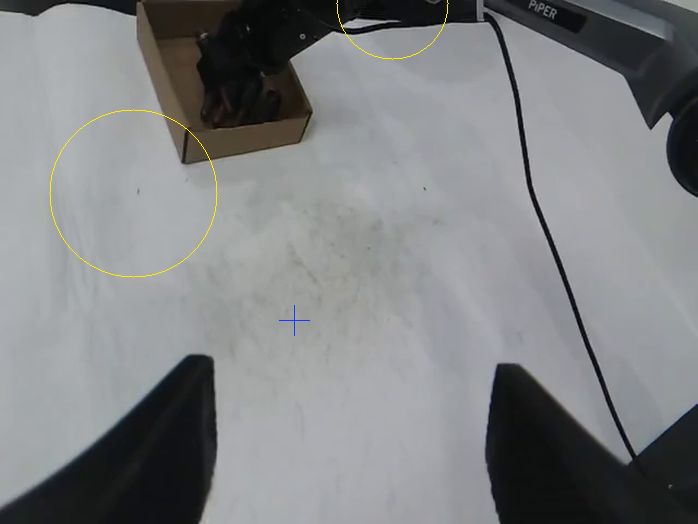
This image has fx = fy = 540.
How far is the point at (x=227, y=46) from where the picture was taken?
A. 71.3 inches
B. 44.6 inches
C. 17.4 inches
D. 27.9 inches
C. 17.4 inches
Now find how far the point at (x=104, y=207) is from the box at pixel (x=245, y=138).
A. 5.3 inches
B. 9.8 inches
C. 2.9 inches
A. 5.3 inches
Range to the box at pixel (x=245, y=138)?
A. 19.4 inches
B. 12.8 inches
A. 19.4 inches
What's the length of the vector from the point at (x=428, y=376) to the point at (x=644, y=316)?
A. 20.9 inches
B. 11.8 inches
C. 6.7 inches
A. 20.9 inches
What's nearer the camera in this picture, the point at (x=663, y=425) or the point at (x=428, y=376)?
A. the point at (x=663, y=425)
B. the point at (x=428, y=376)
B. the point at (x=428, y=376)
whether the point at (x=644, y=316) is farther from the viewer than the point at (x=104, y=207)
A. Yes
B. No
A. Yes
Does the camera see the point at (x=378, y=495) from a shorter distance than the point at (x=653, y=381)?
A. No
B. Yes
B. Yes
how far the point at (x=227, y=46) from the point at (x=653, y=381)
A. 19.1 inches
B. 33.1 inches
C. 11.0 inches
A. 19.1 inches
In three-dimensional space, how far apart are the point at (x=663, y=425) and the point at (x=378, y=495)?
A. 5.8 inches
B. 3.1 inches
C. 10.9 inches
C. 10.9 inches
